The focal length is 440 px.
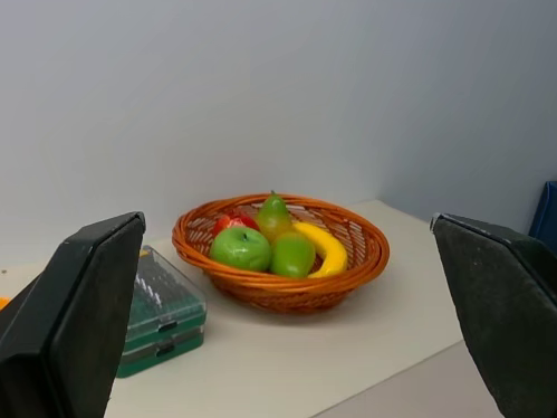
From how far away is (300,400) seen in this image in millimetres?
416

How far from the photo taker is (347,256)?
0.61 metres

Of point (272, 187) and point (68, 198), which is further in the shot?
point (272, 187)

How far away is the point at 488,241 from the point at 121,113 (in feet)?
1.98

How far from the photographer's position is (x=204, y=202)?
72.4 cm

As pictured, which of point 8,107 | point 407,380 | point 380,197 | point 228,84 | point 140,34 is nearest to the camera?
point 407,380

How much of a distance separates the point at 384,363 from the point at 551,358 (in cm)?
43.8

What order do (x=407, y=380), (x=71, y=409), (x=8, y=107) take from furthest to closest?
(x=8, y=107), (x=407, y=380), (x=71, y=409)

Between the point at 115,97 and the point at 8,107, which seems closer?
the point at 8,107

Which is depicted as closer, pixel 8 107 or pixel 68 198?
pixel 8 107

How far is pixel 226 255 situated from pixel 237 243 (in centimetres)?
2.1

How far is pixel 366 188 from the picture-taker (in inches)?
37.81

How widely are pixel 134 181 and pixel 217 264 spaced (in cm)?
23.3

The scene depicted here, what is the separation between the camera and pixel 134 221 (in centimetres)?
9.4

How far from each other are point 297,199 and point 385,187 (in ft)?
1.12

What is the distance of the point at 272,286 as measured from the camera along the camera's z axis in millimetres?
476

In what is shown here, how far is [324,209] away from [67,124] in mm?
397

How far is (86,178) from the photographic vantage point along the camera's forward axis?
1.989 feet

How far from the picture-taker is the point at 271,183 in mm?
797

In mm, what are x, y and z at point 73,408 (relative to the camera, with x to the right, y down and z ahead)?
(-31, 30, 64)

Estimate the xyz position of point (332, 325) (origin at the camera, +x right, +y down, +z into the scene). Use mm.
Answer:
(63, 138, 530)

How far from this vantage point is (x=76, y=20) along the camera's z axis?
539 millimetres

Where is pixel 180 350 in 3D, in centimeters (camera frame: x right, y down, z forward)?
(-10.2, 14.7, 45.4)
